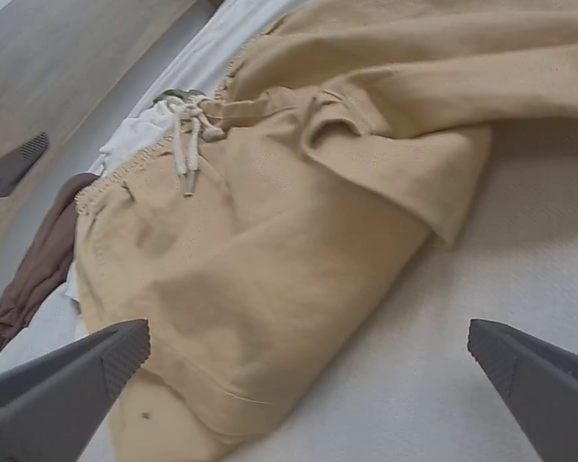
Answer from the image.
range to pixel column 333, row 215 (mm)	128
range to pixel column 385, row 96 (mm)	128
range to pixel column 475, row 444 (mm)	88
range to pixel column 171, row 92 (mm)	469
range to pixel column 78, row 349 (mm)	75
